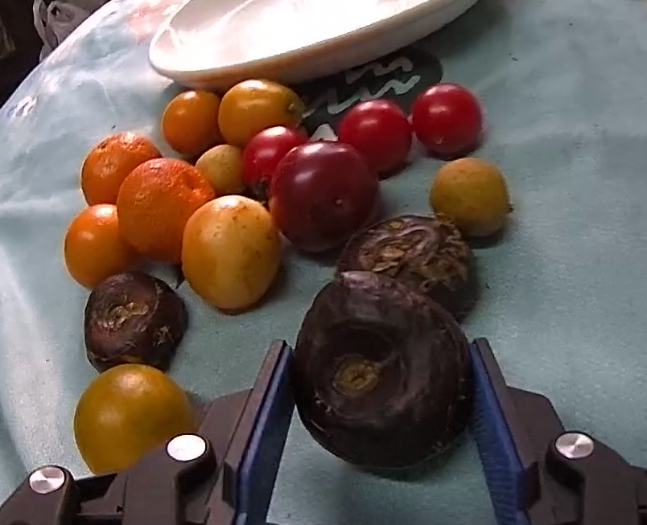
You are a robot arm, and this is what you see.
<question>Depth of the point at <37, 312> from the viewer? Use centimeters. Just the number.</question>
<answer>22.3</answer>
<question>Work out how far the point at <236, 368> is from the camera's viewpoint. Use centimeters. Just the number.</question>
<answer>16.2</answer>
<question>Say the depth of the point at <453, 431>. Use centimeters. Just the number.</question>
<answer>10.4</answer>
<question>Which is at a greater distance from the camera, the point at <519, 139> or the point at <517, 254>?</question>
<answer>point at <519, 139></answer>
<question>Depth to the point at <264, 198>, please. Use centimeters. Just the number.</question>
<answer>20.1</answer>
